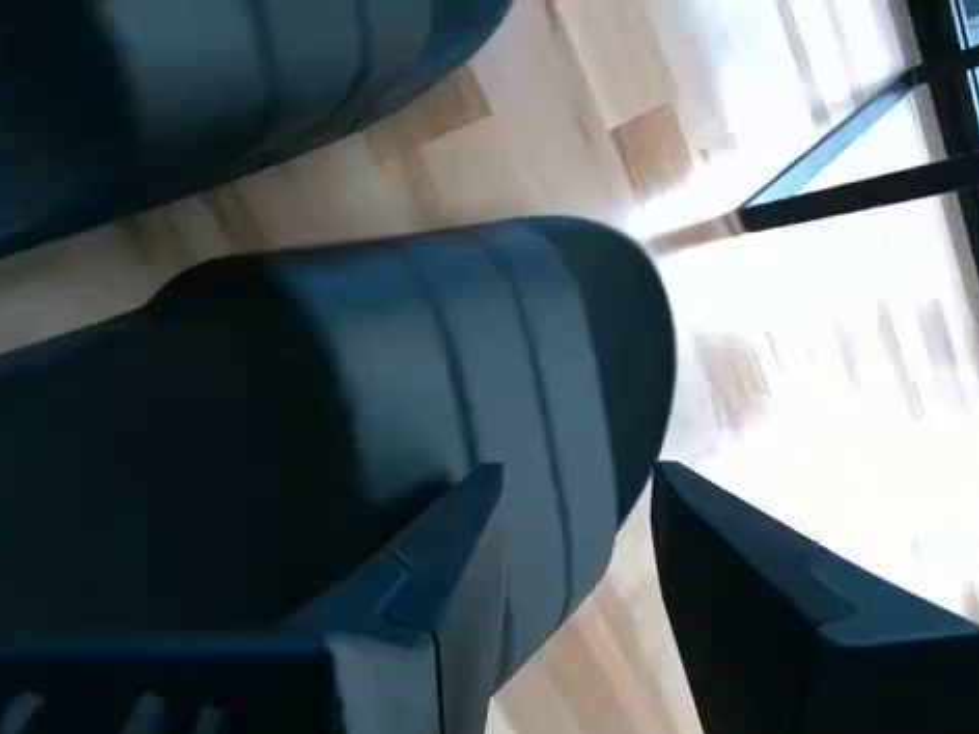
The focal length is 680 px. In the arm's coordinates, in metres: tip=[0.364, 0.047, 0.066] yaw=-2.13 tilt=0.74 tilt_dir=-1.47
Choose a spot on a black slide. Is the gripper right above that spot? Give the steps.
Black slide: at (218, 100)
Going straight down, the gripper lands at: (382, 461)
Gap right in the picture ≈ -0.054 m
Gap up in the picture ≈ 0.060 m
Picture right, in the arm's axes = (cos(yaw), sin(yaw)) = (cos(-2.13), sin(-2.13)) = (-0.531, -0.848)
Picture up, in the arm's axes = (-sin(yaw), cos(yaw)) = (0.848, -0.531)
Move = gap right * picture right + gap up * picture up = -0.054 * (-0.531, -0.848) + 0.060 * (0.848, -0.531) = (0.080, 0.014) m
Goal = tip + move = (0.364, 0.047) + (0.080, 0.014) = (0.444, 0.061) m
Length of the move = sqrt(0.080^2 + 0.014^2) = 0.081 m
Lined up (within 0.02 m)? 0.081 >= 0.02, so no
